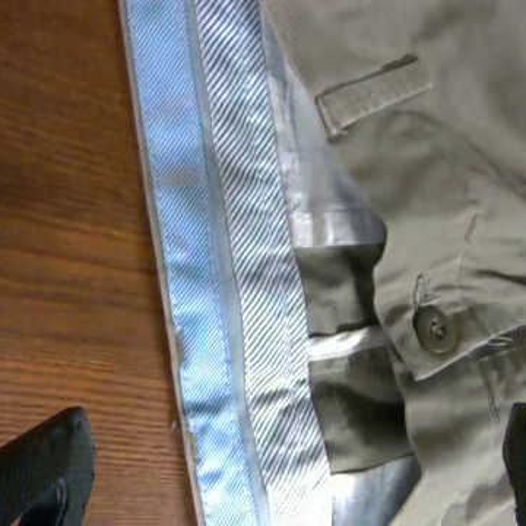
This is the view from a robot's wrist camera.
Operator: Depth estimate for the fly button near (433, 329), please.
[A] 10.5 centimetres [B] 16.1 centimetres
Robot: B
Operator: How far is the striped bluish-white inner waistband near (205, 292) from my fingertips?
[A] 10.9 centimetres [B] 3.0 centimetres [C] 5.8 centimetres
Robot: C
Operator: how much to nudge the hand left or right for the fly button near (433, 329)
[A] left 4.5 centimetres [B] right 4.5 centimetres
Robot: B
